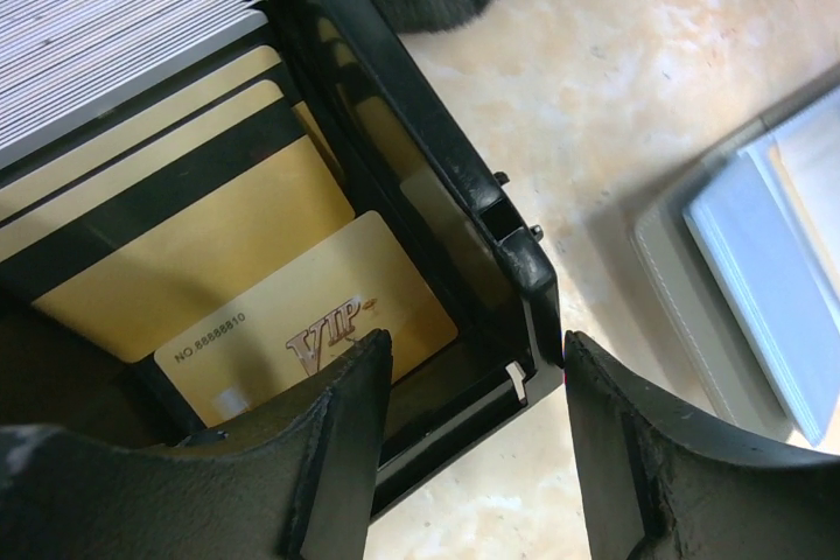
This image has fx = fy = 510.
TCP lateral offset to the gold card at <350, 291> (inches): left 1.6
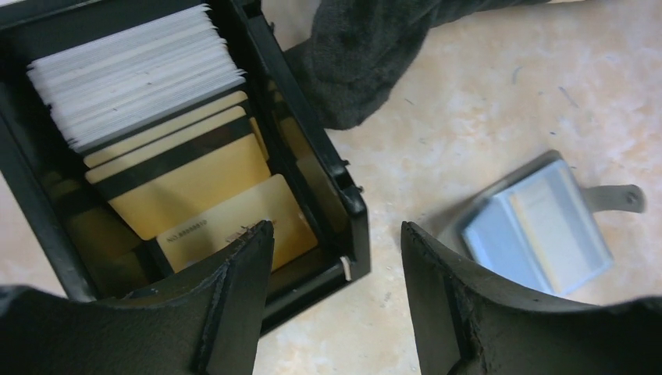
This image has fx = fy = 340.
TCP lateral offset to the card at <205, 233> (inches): left 3.2
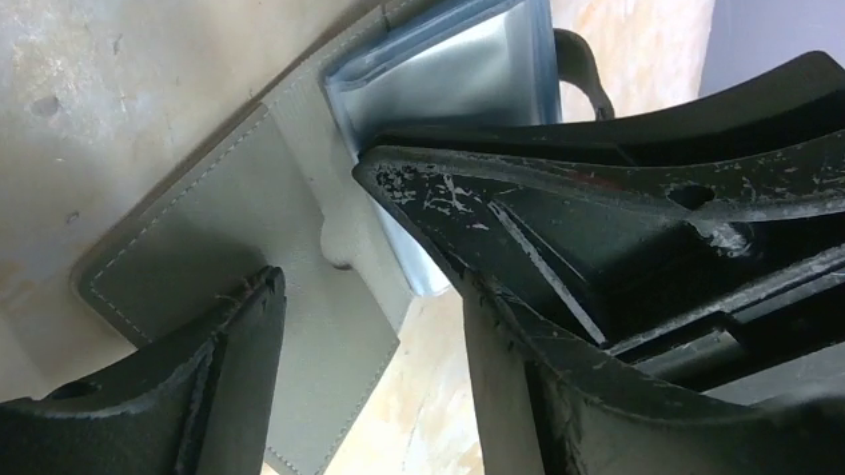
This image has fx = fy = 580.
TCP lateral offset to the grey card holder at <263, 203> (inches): left 1.1
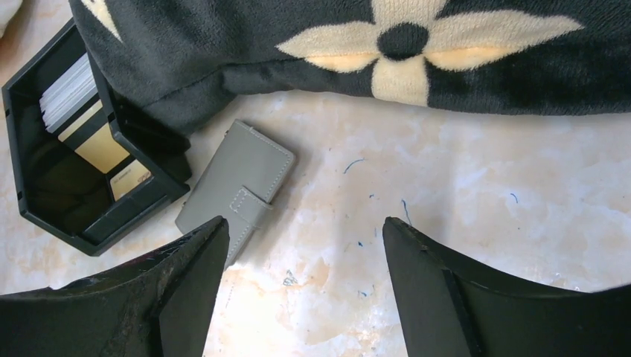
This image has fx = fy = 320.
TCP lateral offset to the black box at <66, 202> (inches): left 8.6
